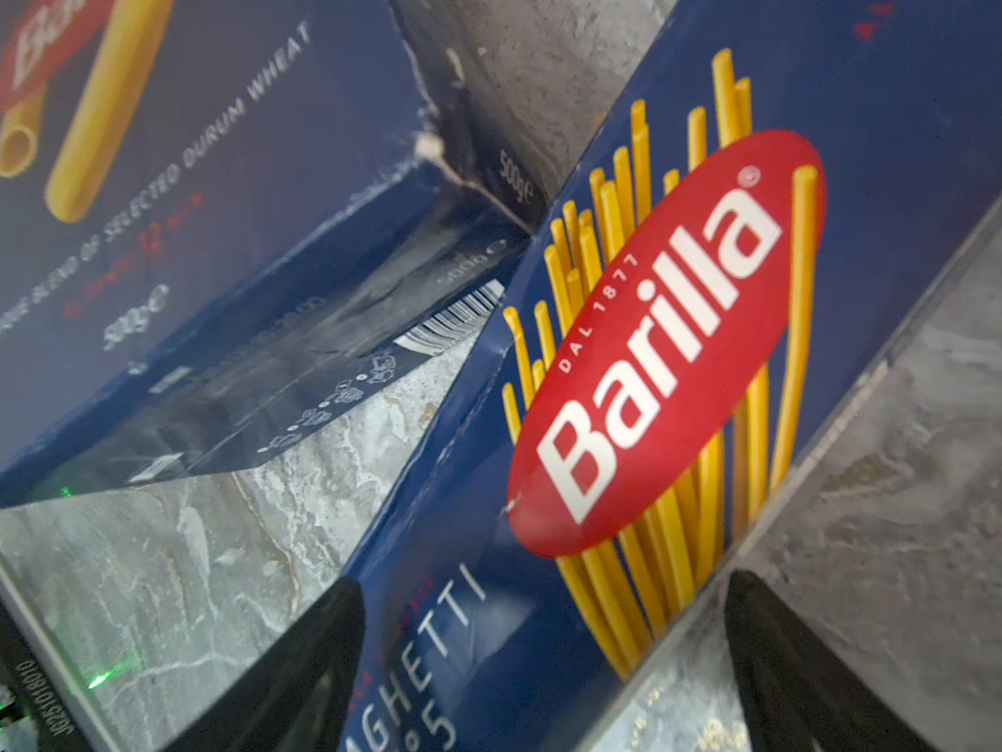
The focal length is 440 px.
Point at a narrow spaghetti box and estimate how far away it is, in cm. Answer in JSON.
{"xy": [845, 97], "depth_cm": 7.3}
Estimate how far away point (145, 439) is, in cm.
10.4
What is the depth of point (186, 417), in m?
0.10
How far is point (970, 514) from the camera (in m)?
0.09
